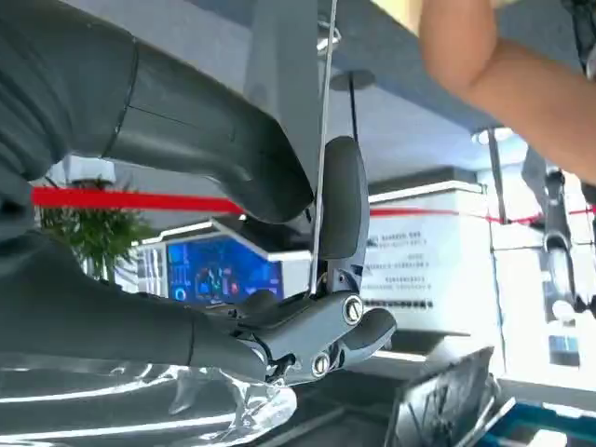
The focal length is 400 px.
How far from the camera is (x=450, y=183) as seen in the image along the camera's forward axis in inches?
211.19

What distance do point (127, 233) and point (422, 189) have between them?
160.14 inches

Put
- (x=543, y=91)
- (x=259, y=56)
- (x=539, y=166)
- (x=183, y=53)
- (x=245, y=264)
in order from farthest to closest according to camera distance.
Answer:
(x=245, y=264) > (x=539, y=166) > (x=183, y=53) > (x=259, y=56) > (x=543, y=91)

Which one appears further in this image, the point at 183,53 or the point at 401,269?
the point at 401,269

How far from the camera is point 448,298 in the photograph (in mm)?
5326

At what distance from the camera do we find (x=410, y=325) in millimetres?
5655

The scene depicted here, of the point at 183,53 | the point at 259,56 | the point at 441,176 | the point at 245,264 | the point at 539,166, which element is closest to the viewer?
the point at 259,56

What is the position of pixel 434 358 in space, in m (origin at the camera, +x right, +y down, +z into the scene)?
(1.852, 1.827, 5.372)

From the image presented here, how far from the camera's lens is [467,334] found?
5164 mm

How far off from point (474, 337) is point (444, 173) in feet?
7.253

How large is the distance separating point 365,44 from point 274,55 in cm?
99.1

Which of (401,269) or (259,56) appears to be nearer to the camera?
(259,56)

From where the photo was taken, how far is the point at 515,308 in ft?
18.789

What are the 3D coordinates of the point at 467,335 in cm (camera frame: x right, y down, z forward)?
(221.3, 147.0, 516.8)

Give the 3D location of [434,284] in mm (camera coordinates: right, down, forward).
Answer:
(1871, 837, 5445)

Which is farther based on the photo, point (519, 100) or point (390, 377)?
point (390, 377)

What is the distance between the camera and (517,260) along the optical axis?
5.731 m

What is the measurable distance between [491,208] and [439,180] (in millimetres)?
1151

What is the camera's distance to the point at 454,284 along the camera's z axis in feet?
17.297

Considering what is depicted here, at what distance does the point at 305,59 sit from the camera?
1383 mm

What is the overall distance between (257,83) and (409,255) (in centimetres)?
474.5

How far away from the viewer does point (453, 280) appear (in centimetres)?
529.5

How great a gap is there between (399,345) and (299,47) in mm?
5187
